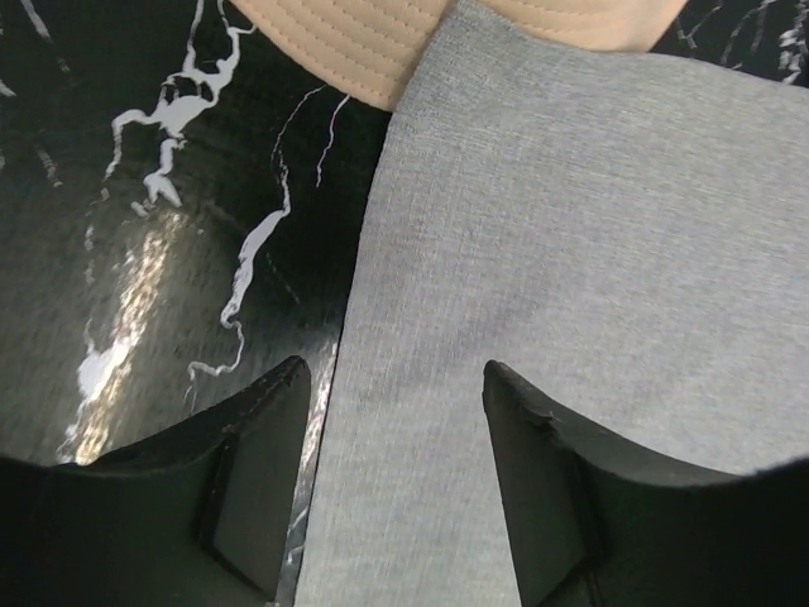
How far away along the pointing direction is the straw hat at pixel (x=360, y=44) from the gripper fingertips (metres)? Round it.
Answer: about 0.09m
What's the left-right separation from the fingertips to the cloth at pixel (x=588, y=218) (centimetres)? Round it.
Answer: 8cm to the right
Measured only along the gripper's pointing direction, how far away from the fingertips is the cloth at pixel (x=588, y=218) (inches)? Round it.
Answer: about 4in
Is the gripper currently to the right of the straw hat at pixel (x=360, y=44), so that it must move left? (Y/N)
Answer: Y
